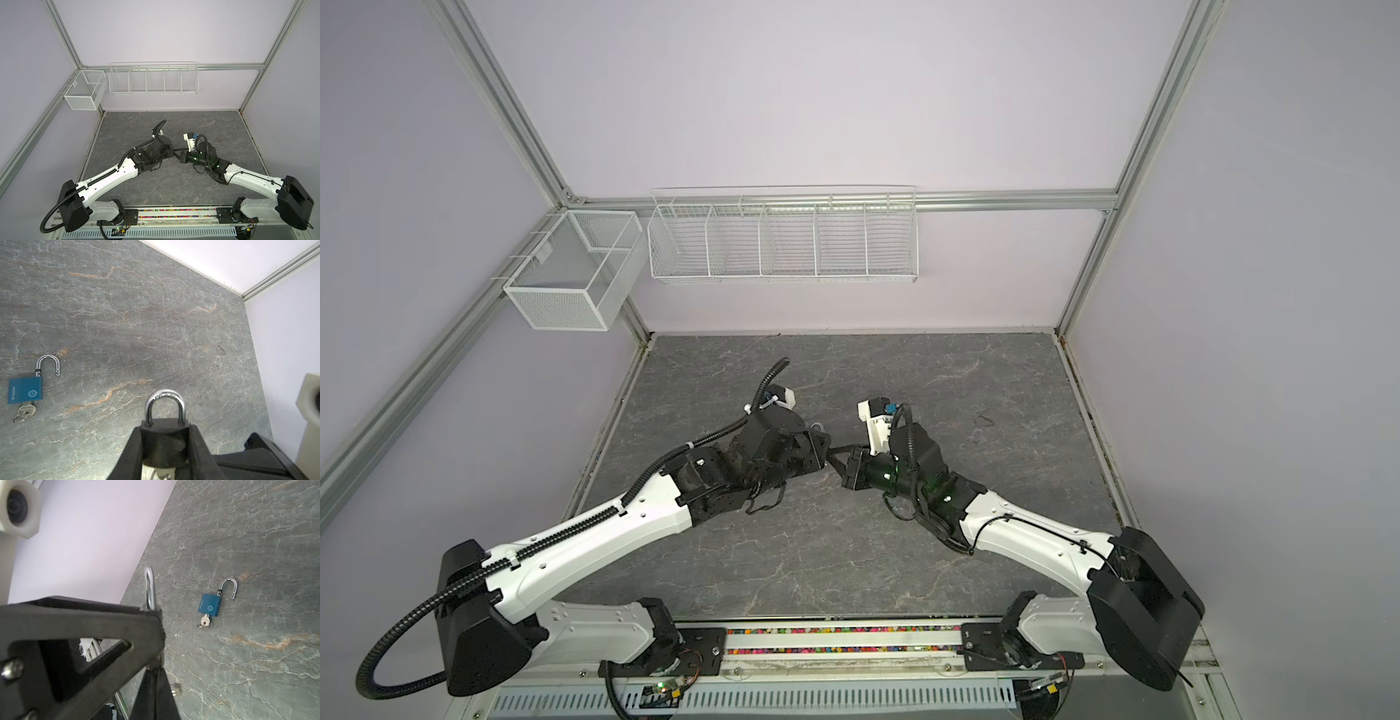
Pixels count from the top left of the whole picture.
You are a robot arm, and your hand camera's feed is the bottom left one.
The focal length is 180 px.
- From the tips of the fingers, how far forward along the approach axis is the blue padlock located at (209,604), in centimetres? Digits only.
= 20.3
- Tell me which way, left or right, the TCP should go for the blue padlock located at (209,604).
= right
